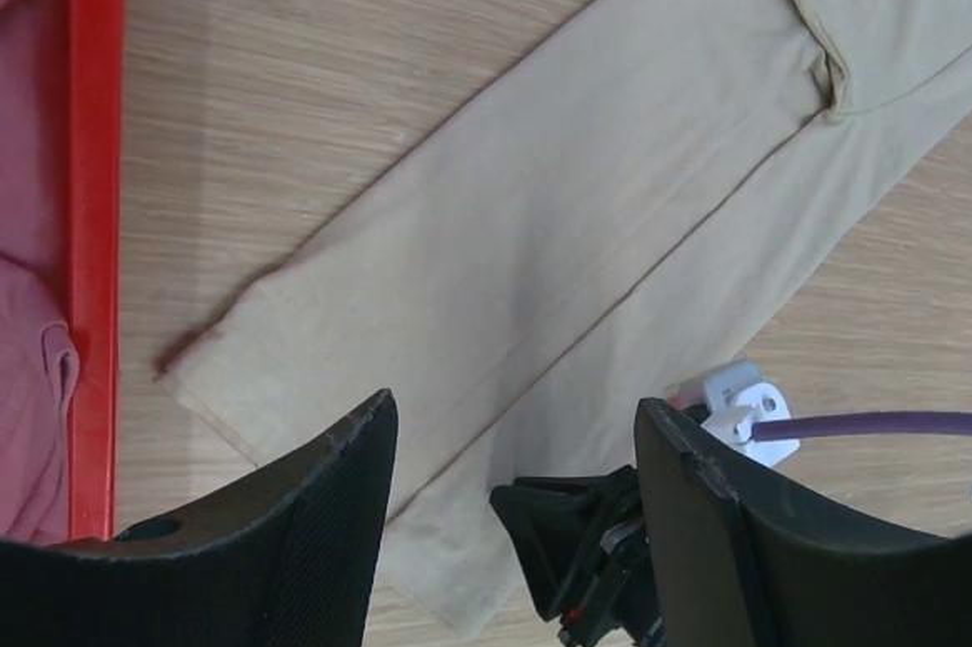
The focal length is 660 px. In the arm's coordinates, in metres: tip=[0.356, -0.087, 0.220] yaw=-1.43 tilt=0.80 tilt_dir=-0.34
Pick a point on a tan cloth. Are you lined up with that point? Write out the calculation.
Tan cloth: pixel (612, 217)
Going straight down, the gripper lands at: (348, 287)
Error right in the picture: about 0.155 m
Error up in the picture: about 0.034 m
Picture right, in the arm's axes = (cos(yaw), sin(yaw)) = (cos(-1.43), sin(-1.43)) = (0.140, -0.990)
Picture up, in the arm's axes = (-sin(yaw), cos(yaw)) = (0.990, 0.140)
Move = error right * picture right + error up * picture up = 0.155 * (0.140, -0.990) + 0.034 * (0.990, 0.140) = (0.055, -0.149) m
Goal = tip + move = (0.356, -0.087) + (0.055, -0.149) = (0.411, -0.236) m
Distance to move = sqrt(0.055^2 + (-0.149)^2) = 0.159 m
Lined up (within 0.02 m)? 0.159 >= 0.02, so no
